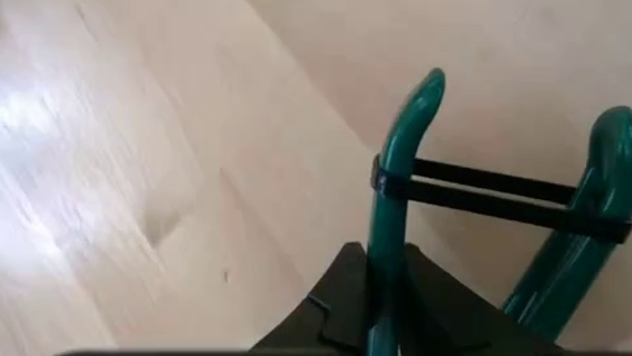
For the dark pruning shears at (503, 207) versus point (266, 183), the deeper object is point (266, 183).
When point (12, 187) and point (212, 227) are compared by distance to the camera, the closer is point (212, 227).
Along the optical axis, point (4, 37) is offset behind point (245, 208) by 50 millimeters.
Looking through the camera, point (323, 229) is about 143 millimeters away.
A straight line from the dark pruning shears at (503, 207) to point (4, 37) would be 229 millimeters long.
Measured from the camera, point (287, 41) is 145 millimeters away.
